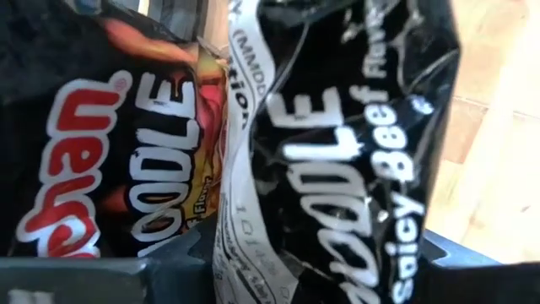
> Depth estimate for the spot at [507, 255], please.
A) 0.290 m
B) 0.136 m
B)
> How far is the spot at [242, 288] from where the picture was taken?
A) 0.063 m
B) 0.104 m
A)
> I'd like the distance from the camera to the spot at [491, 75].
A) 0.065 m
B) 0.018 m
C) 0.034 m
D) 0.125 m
D)
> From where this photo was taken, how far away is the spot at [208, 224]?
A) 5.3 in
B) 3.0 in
B)
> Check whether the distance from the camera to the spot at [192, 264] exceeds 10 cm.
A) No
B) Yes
A)
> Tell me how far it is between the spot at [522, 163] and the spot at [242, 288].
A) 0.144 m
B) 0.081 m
A)
